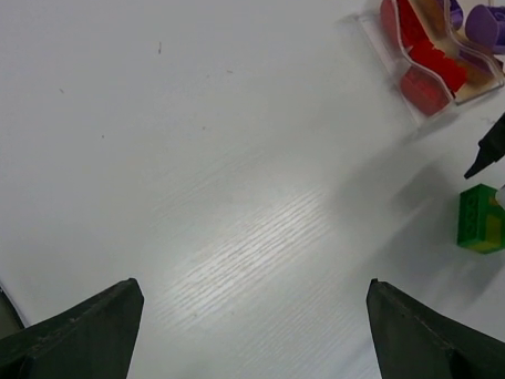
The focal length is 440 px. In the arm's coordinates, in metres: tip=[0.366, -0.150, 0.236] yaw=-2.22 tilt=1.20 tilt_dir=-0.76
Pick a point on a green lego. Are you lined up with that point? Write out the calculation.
Green lego: at (483, 224)
Spot straight below the gripper: (188, 341)
Offset right in the image ≈ 0.289 m
Offset up in the image ≈ 0.119 m
Image right, in the arm's axes = (cos(yaw), sin(yaw)) = (cos(-2.22), sin(-2.22)) = (-0.605, -0.797)
Image up, in the arm's axes = (-sin(yaw), cos(yaw)) = (0.797, -0.605)
Move = offset right × image right + offset up × image up = 0.289 × (-0.605, -0.797) + 0.119 × (0.797, -0.605) = (-0.080, -0.302) m
Goal = tip + move = (0.366, -0.150) + (-0.080, -0.302) = (0.286, -0.452) m
Length of the move = √((-0.080)² + (-0.302)²) = 0.312 m
Lined up (within 0.02 m)? 0.312 ≥ 0.02, so no
